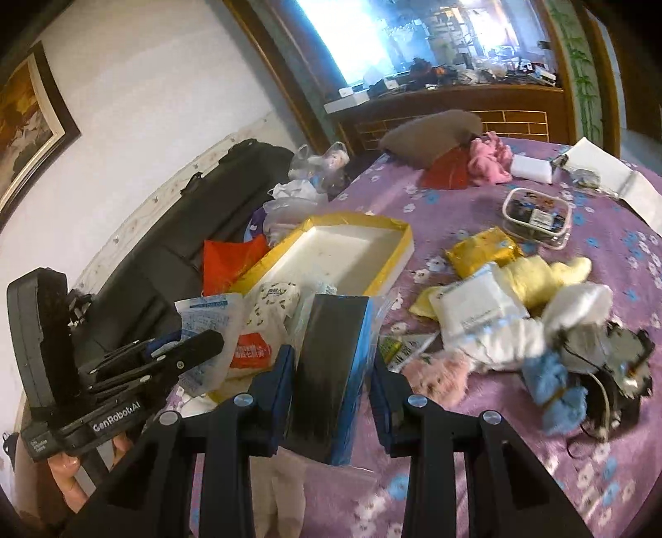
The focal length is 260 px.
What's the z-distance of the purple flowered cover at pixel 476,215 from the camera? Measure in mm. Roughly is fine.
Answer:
310 millimetres
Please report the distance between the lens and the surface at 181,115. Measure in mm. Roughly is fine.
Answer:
1018 millimetres
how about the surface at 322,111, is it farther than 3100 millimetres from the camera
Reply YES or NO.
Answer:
NO
